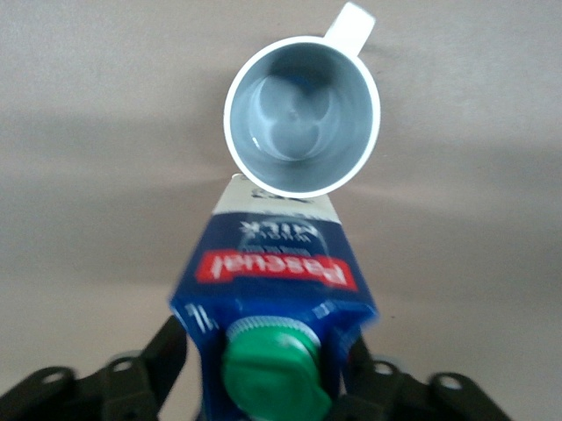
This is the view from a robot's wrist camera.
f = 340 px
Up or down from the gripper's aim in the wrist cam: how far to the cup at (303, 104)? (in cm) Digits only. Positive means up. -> +13.7
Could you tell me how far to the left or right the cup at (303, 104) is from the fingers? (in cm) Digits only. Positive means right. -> +2.5
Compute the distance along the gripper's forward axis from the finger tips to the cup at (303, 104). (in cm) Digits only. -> 11.0
